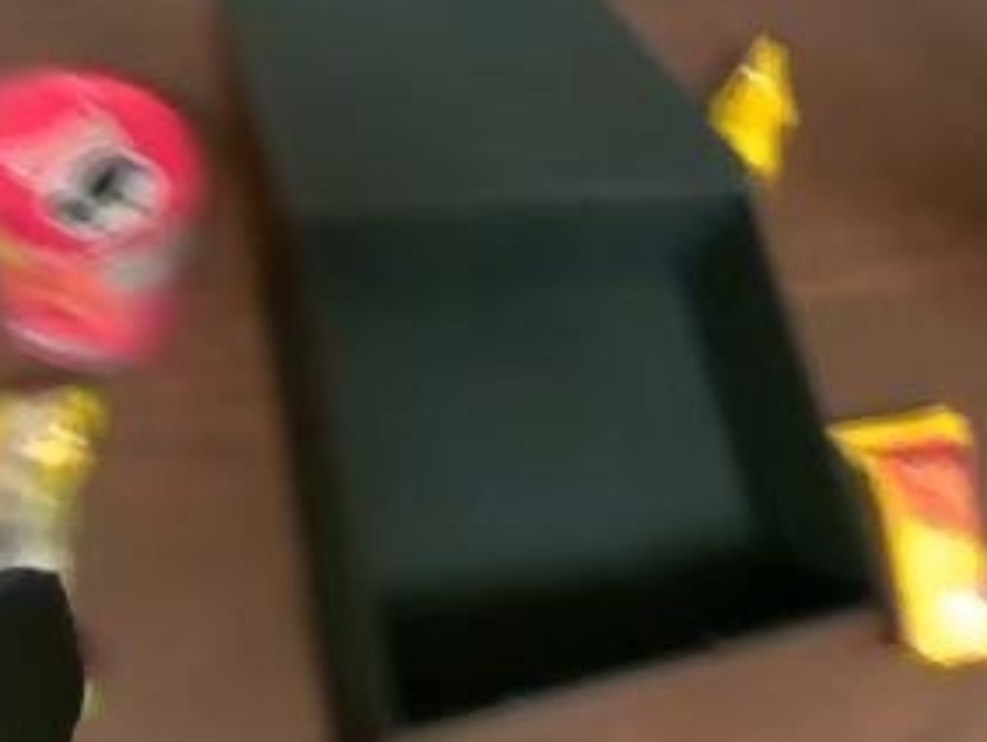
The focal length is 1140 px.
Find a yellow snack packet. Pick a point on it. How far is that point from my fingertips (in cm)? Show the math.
Where the fingertips would meet: pixel (577, 634), depth ~ 9.5 cm
Yellow snack packet: pixel (911, 453), depth ~ 52.7 cm
Forward = object depth - fingertip depth = 52.7 - 9.5 = 43.2 cm
Right of the fingertips ~ 15.0 cm
Down from the fingertips ~ 6.9 cm
Distance = sqrt(forward**2 + right**2 + down**2) = sqrt(43.2**2 + 15.0**2 + 6.9**2) = 46.2 cm
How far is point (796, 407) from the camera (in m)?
0.468
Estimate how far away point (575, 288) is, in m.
0.527
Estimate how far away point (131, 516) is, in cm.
41.7
